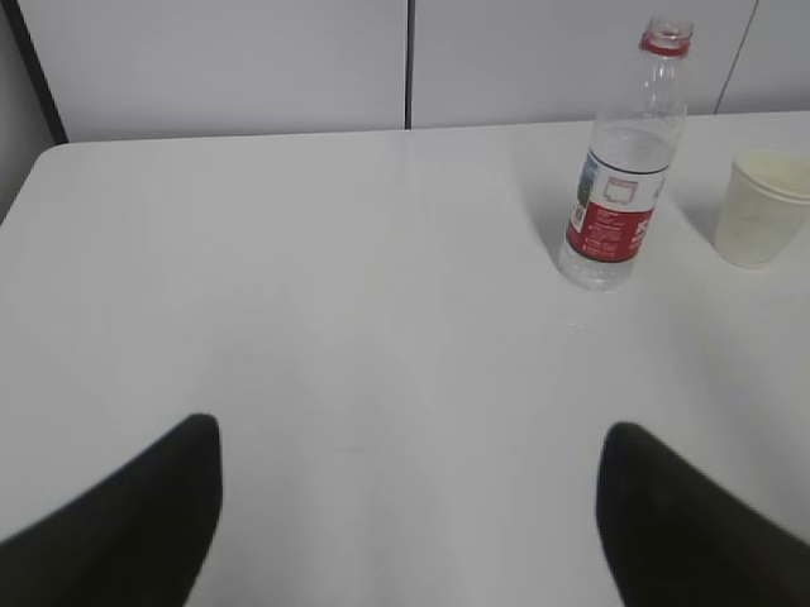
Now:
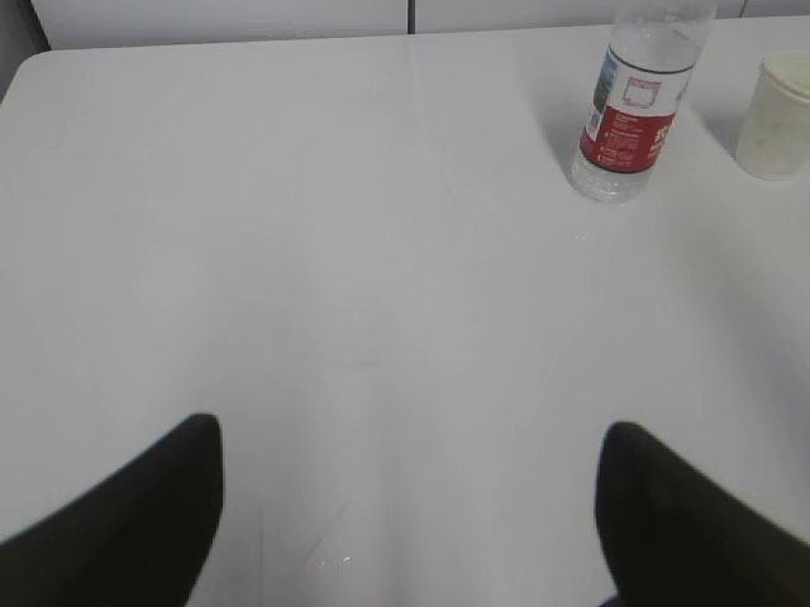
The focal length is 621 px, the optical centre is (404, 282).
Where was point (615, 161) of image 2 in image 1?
[600, 251]
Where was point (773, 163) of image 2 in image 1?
[751, 253]
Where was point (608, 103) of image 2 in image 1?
[590, 199]
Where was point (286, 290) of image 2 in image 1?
[285, 374]
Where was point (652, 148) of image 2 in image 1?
[634, 240]
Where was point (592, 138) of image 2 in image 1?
[577, 229]
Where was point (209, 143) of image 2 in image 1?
[215, 231]
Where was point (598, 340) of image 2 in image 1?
[588, 425]
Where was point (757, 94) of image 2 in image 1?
[731, 189]
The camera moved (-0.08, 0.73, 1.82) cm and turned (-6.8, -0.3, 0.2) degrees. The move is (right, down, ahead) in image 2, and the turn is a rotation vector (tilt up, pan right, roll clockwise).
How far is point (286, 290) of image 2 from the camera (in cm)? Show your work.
In image 1: (285, 374)
Lens distortion: small
Corrected for the turn = (285, 374) rotated by (6.8, 0.3, -0.2) degrees = (290, 300)
Disparity in y = 300 - 290 = 10 px
Pixels from centre = 300 - 282 = 18 px
Depth = (focal length * move down - pixels from centre * move ahead) / disparity = (621 * 0.73 - 18 * 1.82) / 10 = (453.33 - 32.76) / 10 = 420.57 / 10 = 42.1 cm
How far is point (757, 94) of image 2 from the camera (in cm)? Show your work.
In image 1: (731, 189)
Lens distortion: small
Corrected for the turn = (731, 189) rotated by (6.8, 0.3, -0.2) degrees = (743, 110)
Disparity in y = 110 - 94 = 16 px
Pixels from centre = 110 - 282 = -172 px
Depth = (focal length * move down - pixels from centre * move ahead) / disparity = (621 * 0.73 - (-172) * 1.82) / 16 = (453.33 - (-313.04)) / 16 = 766.37 / 16 = 47.9 cm
